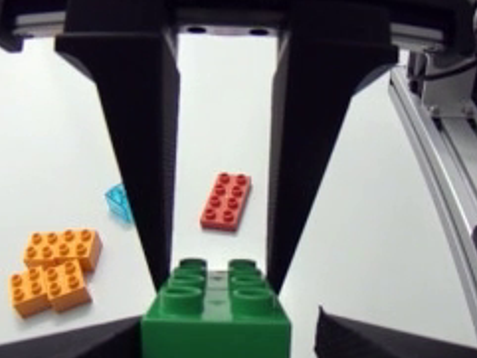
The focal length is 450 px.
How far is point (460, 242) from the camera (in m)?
0.327
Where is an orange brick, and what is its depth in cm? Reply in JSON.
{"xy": [66, 285], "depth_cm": 32.8}
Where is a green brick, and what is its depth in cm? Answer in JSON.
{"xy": [216, 327], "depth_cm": 8.8}
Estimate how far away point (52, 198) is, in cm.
43.6
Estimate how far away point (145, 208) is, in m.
0.124
